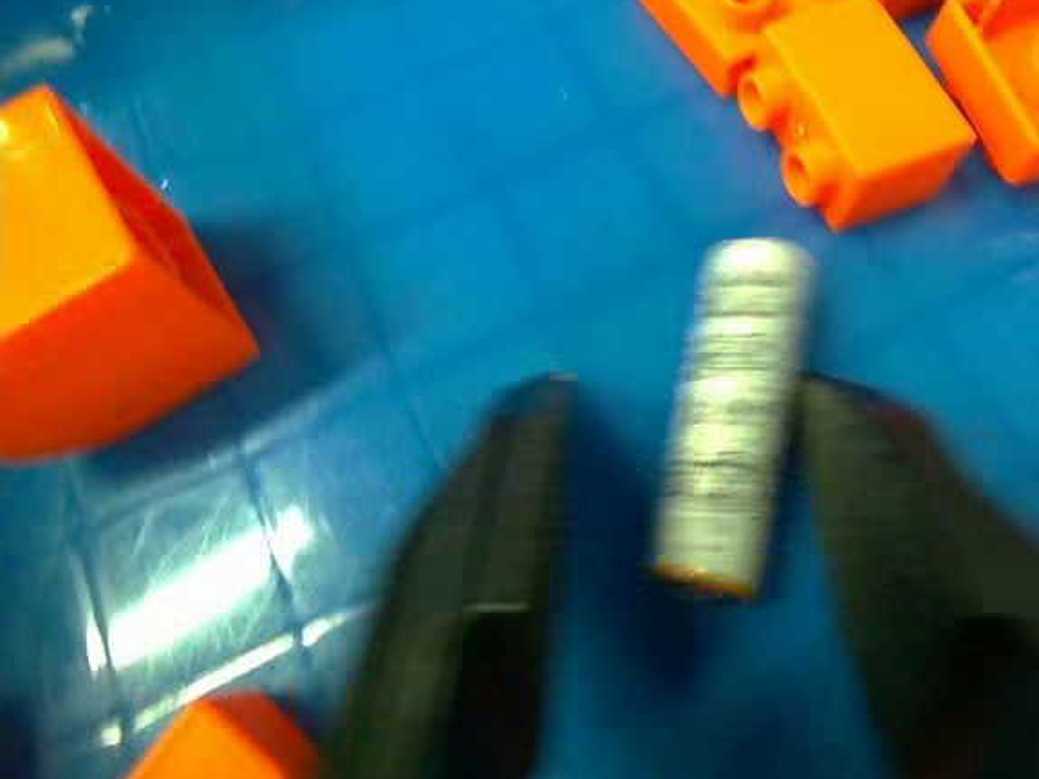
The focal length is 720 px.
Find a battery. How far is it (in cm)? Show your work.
Location: (732, 412)
Opposite edges: (703, 589), (764, 237)
Size in pixels = √((764 − 703)² + (589 − 237)²) = 357 px
Actual size ≈ 5.2 cm
Depth = focal length × actual size ÷ size in pixels = 720 × 5.2 ÷ 357 = 10.5 cm
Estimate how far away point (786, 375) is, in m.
0.102
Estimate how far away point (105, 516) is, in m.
0.107
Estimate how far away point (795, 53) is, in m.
0.112
